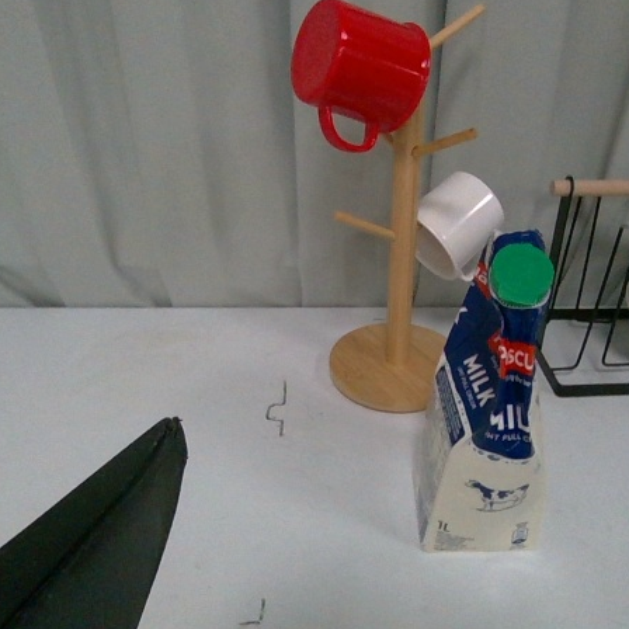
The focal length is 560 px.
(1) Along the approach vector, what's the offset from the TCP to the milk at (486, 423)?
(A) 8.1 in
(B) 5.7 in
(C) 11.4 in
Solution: (B)
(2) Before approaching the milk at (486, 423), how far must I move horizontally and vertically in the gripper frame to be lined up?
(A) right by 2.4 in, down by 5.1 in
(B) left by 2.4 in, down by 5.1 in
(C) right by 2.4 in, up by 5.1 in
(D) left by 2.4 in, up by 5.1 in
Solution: (A)
